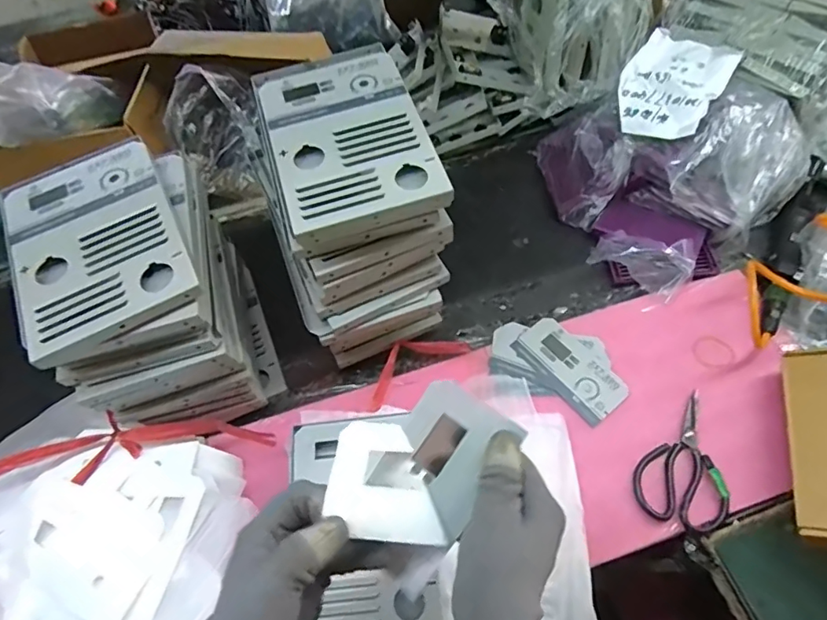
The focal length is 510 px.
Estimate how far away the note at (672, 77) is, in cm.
73.1
